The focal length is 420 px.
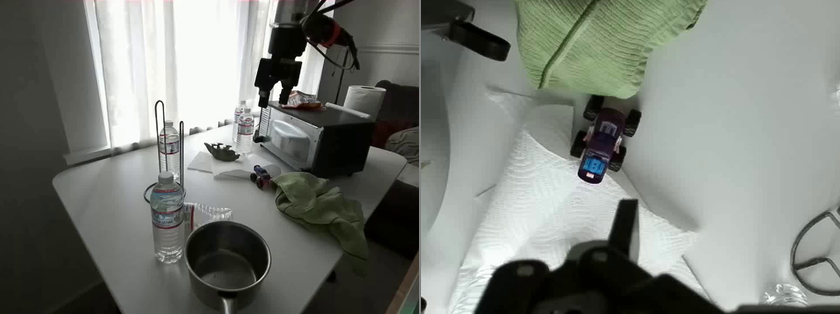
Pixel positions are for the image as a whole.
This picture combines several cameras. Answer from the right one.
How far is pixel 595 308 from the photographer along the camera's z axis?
11.3 cm

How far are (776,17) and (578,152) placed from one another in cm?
23.3

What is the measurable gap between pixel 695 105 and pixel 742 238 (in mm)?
173

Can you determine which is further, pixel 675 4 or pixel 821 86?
pixel 821 86

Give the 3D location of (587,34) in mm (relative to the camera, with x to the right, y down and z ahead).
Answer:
(-32, -93, 326)

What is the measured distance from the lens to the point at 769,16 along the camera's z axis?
0.385m

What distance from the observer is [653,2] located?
12.21 inches

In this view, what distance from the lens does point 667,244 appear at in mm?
483

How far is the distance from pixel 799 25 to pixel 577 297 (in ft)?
1.192

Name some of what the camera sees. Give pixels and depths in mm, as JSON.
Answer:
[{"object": "toy truck", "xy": [602, 141], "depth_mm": 400}]

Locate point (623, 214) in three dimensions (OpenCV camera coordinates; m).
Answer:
(-0.002, 0.019, 0.142)

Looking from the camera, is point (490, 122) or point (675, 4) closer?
point (675, 4)

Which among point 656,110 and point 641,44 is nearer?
point 641,44

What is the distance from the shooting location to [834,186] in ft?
1.465

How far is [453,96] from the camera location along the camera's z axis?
0.434 m

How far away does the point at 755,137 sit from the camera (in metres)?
0.431

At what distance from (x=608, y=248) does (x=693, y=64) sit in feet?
1.045

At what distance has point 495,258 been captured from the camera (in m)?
0.487
